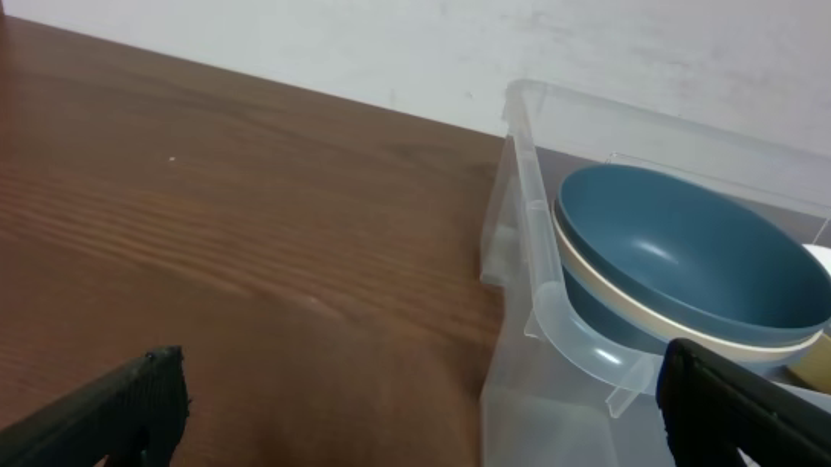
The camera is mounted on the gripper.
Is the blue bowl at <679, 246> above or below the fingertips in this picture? The blue bowl at <679, 246> appears above the fingertips in the picture.
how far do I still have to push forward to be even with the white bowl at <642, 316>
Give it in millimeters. About 135 millimeters along the axis.
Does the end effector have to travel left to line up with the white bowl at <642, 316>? No.
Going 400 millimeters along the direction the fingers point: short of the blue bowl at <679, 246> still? No.
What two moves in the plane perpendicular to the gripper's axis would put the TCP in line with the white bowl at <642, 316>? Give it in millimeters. Shift 122 millimeters to the right and 101 millimeters down.
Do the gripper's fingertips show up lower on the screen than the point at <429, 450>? No.
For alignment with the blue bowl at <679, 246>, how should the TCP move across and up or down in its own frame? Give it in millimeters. The in-plane displacement from the gripper axis to the blue bowl at <679, 246> amounts to 200 millimeters to the right and 126 millimeters down.
